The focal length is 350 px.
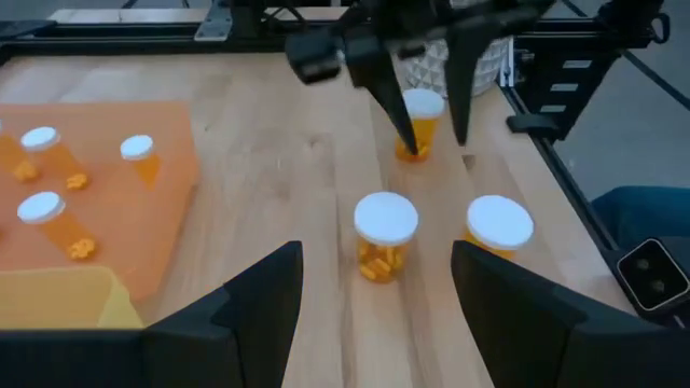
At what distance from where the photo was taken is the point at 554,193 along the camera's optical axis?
0.35 meters

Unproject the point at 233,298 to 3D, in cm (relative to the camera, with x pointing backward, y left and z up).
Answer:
(-6.9, 2.3, -2.0)

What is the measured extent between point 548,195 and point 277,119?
0.31m

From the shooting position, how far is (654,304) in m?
0.25

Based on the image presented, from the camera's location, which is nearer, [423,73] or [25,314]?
[25,314]

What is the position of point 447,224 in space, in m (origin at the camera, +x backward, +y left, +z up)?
(-0.323, -0.093, -0.025)

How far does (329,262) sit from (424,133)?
16.2 cm

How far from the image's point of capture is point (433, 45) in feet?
1.39

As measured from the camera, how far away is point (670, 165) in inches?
62.50

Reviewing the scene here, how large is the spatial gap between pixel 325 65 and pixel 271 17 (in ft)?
1.22

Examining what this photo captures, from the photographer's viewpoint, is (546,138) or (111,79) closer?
(546,138)

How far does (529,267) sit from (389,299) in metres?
0.12

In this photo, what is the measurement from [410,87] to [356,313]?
0.33m

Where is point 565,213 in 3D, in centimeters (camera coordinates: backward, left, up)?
(-33.2, -20.8, -1.6)

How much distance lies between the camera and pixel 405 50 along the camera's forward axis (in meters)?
0.27

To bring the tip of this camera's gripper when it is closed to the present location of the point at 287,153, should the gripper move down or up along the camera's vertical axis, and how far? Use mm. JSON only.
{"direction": "up", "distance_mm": 67}

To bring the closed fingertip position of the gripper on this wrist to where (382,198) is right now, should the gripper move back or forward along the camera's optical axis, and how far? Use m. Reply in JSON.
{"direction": "forward", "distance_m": 0.146}

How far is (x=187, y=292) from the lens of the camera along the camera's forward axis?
0.28 metres

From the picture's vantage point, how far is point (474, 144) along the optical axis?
0.40 metres

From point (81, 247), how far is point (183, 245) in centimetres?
8.2

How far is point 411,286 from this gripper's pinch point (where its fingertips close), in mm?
184

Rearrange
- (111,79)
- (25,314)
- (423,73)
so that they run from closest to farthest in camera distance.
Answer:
(25,314) < (423,73) < (111,79)

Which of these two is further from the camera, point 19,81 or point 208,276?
point 19,81

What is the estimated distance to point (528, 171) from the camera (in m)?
0.37

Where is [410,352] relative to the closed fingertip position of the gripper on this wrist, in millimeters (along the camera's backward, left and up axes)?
(-137, -34, -92)

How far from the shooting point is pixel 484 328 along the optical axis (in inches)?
3.41

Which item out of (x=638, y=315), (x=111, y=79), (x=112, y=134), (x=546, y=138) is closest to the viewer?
(x=638, y=315)
